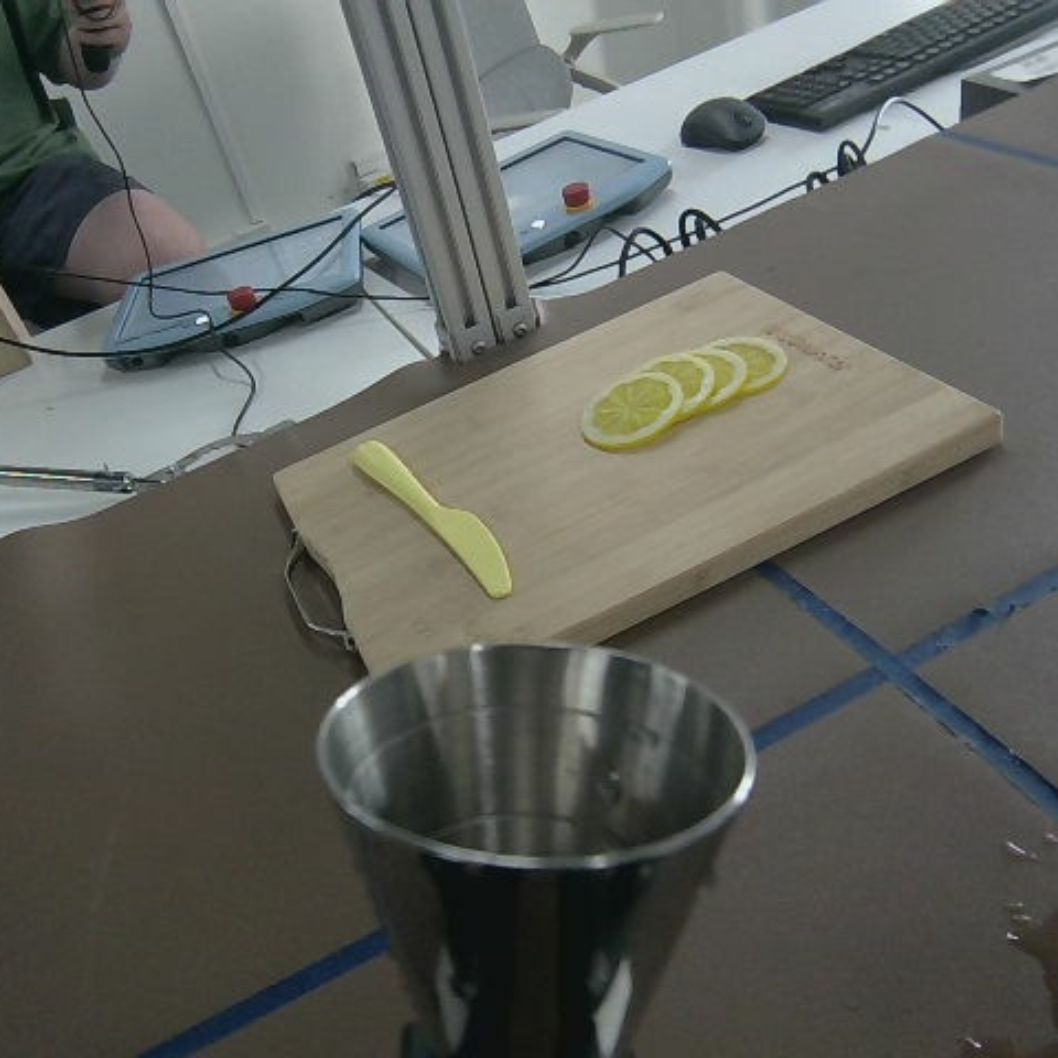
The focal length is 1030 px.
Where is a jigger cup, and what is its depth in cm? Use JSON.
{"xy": [538, 794], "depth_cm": 19.8}
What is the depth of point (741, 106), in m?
1.175
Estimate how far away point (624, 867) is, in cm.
15.3
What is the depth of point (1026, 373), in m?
0.542
